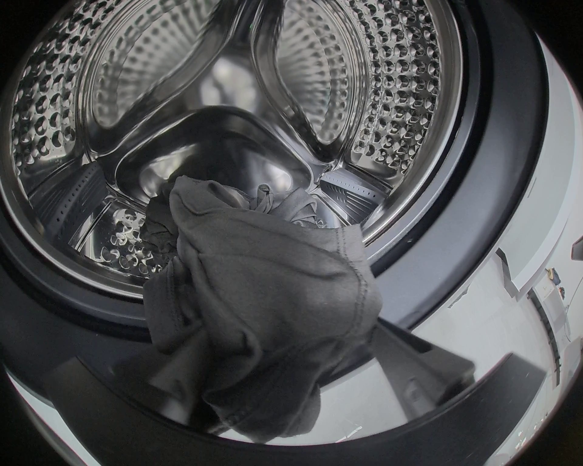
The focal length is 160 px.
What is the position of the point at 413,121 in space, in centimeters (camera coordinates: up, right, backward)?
(16.9, 18.5, -17.1)

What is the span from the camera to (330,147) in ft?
0.987

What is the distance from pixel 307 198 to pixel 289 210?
0.125 feet

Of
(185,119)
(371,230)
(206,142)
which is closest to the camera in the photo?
(371,230)

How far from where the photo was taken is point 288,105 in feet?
0.682

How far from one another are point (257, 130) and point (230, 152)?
5.8cm

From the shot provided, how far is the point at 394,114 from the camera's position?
0.633ft

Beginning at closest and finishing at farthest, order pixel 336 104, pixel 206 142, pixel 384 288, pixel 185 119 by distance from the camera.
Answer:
1. pixel 384 288
2. pixel 185 119
3. pixel 206 142
4. pixel 336 104

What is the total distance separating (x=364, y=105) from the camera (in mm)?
235

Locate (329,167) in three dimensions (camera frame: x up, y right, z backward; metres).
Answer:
(0.142, 0.080, -0.322)

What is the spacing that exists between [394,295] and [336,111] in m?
0.326

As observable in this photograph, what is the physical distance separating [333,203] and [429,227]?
0.626 ft

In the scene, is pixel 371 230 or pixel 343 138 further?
pixel 343 138

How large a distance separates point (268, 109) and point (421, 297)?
28.7 centimetres

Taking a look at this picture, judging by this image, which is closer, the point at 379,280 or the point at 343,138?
the point at 379,280

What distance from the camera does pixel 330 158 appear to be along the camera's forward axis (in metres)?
0.313

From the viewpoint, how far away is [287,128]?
23.6 centimetres

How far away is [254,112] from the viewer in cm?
19.5

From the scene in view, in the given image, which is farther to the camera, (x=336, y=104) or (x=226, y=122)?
(x=336, y=104)

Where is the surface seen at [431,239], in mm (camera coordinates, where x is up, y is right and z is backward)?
(-5, 108, -97)

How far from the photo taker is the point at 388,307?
9.6 cm

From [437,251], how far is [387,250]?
39mm

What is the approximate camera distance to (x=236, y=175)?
0.271 metres
